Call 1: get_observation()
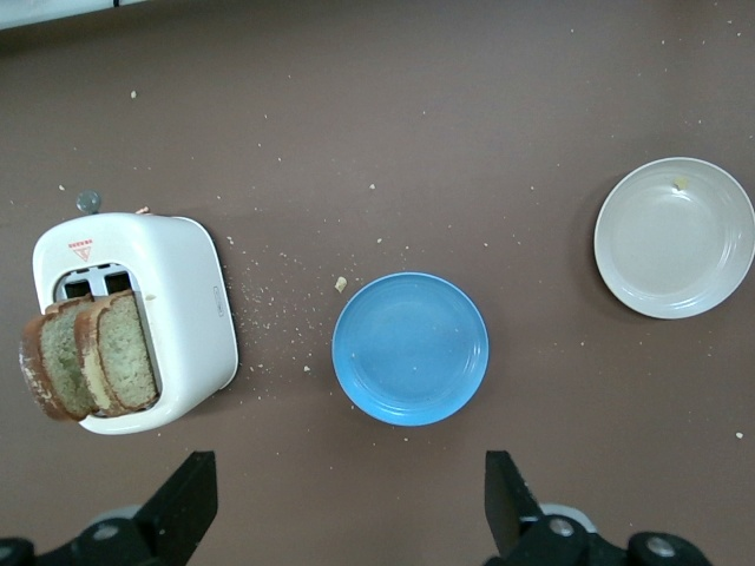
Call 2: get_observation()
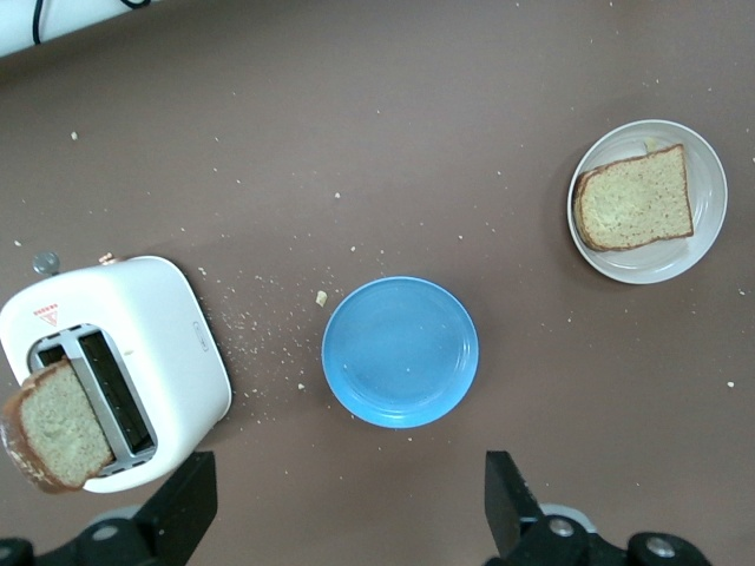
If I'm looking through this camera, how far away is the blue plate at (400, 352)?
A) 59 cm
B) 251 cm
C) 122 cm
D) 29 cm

A

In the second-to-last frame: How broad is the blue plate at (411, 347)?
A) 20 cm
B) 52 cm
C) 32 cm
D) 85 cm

A

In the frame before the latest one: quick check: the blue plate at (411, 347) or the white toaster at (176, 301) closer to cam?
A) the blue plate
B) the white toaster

B

